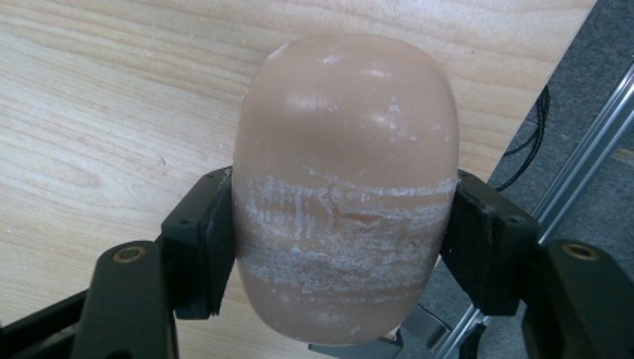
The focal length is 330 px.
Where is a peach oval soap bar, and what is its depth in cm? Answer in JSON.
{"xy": [346, 153], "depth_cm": 6.8}
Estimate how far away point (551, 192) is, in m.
0.850
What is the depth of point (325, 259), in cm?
7.7
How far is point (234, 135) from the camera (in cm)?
12.5
